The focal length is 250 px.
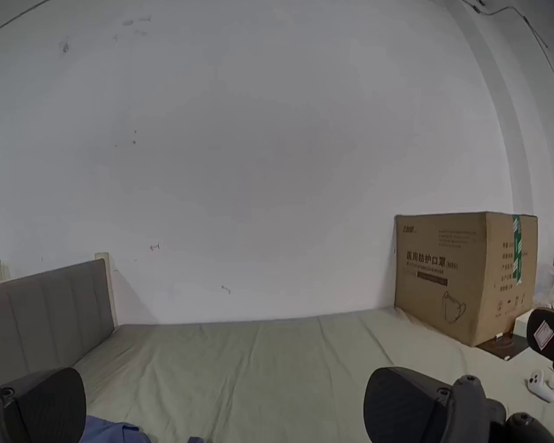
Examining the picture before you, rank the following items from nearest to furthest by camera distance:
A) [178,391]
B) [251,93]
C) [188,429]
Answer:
[188,429] → [178,391] → [251,93]

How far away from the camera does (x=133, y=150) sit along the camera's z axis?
3.514 feet

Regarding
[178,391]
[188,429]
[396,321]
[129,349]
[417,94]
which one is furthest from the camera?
[417,94]

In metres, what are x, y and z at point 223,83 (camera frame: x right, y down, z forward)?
(-0.240, -0.721, 1.163)

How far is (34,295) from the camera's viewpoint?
0.47 m

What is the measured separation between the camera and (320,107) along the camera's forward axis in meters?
1.24

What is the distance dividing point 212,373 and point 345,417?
417 mm

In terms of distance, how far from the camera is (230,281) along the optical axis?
3.721 feet

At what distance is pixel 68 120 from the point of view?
3.281 feet

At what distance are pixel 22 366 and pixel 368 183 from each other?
1.59 m

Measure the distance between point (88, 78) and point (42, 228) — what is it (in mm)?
922

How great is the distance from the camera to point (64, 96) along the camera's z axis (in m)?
0.99

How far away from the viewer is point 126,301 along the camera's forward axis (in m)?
1.03

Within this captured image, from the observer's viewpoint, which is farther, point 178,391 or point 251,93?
point 251,93

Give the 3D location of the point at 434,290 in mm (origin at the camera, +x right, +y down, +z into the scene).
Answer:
(727, 277, 977)

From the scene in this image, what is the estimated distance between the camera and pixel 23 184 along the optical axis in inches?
36.48

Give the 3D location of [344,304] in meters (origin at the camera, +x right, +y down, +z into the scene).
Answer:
(0.364, 0.416, 1.236)

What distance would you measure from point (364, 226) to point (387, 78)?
36.84 inches

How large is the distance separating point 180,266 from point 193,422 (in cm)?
77.2

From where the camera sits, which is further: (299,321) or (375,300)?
(375,300)

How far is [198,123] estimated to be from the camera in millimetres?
1134

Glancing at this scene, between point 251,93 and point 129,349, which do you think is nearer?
point 129,349

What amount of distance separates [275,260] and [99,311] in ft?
2.77
